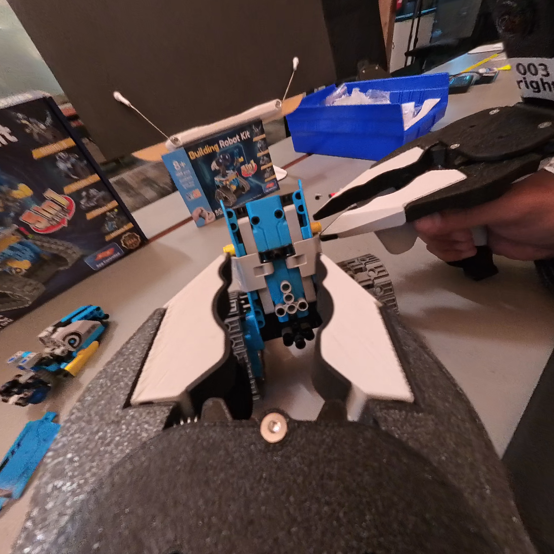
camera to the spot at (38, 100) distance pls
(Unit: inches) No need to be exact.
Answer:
10 inches
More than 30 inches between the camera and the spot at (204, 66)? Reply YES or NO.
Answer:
NO
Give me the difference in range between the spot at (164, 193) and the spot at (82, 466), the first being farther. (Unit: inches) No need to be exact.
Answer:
95 inches
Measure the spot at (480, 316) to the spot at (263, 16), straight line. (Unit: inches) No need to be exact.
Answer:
21 inches
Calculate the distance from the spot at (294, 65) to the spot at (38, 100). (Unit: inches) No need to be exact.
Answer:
15 inches
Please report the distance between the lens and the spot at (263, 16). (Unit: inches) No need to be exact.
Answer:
15 inches
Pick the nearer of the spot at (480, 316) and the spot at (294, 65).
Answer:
the spot at (480, 316)
